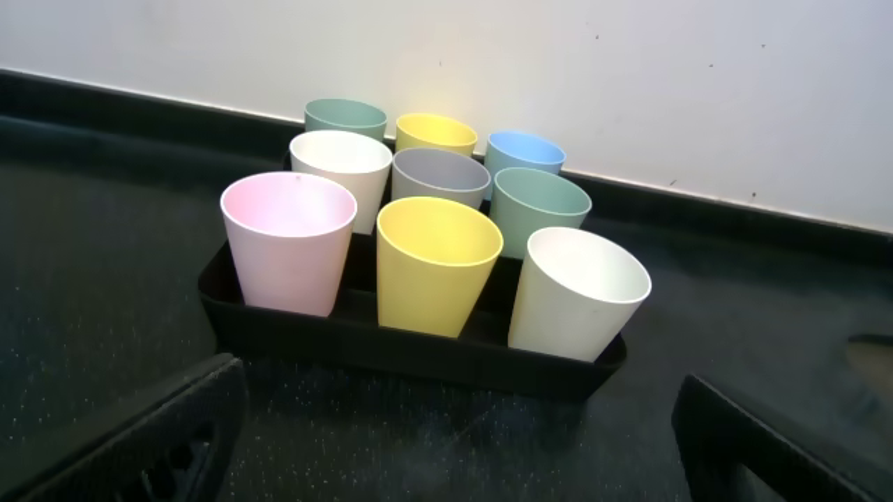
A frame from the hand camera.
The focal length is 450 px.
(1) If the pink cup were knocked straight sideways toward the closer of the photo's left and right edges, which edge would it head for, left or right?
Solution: left
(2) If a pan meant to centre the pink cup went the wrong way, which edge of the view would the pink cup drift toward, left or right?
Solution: left
